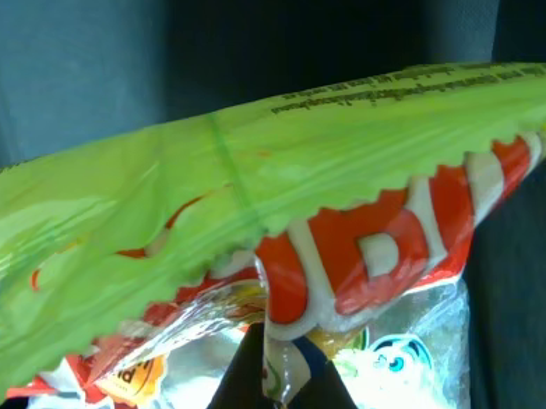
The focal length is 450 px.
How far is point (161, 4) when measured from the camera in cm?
14.5

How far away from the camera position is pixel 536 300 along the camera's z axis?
0.381ft

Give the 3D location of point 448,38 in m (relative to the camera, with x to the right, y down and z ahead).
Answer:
(0.055, -0.052, 0.140)

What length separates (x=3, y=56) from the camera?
157mm

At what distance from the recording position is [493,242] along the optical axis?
143 mm

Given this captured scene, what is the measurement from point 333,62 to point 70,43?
0.09 metres

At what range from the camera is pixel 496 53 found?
0.14 m

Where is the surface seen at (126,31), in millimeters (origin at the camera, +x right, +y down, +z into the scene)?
(-49, -58, 150)

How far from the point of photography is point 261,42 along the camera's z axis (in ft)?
0.48

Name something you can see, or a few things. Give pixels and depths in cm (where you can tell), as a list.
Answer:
- container wall (41,38): 15.3 cm
- bag (249,207)

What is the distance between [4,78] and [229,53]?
8.3 cm

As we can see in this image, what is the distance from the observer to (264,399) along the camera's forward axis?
0.212ft

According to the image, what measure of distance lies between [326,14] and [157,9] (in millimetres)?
55

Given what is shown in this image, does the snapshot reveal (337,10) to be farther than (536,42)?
Yes

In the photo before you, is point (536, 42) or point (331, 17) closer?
point (536, 42)

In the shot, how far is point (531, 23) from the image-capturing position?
0.376 feet

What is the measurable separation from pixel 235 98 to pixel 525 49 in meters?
0.09
